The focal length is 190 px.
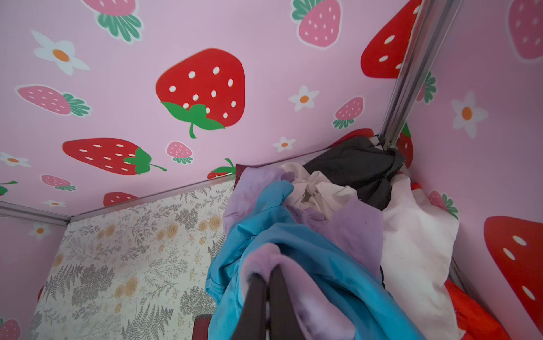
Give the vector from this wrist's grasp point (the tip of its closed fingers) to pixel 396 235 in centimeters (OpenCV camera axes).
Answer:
(22.0, 6.1, 23.0)

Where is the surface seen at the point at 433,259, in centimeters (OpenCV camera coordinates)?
(27.8, 14.6, 31.8)

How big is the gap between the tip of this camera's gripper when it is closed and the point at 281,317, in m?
0.03

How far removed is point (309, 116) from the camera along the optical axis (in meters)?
0.45

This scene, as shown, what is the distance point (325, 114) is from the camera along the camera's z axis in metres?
0.45

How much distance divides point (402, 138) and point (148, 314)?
30.61 inches

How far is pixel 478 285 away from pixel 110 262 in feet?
2.97

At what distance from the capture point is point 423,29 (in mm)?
292

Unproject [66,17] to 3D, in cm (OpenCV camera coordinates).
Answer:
(-27.0, -18.5, 25.3)

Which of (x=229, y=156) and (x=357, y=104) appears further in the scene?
(x=229, y=156)

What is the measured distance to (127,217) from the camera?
0.65m

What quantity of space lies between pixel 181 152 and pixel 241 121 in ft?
0.64

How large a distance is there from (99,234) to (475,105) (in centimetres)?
100.2

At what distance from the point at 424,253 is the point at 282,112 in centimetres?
35.8

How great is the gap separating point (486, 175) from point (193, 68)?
0.48 m

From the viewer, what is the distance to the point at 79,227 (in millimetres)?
695

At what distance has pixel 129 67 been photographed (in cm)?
31.6

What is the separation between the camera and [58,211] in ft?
2.33

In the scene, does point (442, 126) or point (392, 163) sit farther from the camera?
point (392, 163)

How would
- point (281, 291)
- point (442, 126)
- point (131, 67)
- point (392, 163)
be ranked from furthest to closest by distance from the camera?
point (392, 163) → point (442, 126) → point (131, 67) → point (281, 291)

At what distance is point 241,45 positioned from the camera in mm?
305

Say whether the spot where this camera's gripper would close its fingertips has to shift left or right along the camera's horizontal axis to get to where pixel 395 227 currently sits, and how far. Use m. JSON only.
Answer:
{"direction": "right", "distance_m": 0.224}

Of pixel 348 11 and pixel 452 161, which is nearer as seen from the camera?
pixel 348 11

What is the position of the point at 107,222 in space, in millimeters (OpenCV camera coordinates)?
(-567, 185, 668)

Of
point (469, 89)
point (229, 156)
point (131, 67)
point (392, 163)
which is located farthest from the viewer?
point (229, 156)

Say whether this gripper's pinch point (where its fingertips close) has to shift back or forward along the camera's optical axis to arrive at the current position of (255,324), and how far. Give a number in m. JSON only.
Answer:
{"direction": "back", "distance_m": 0.035}

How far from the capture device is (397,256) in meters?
0.31
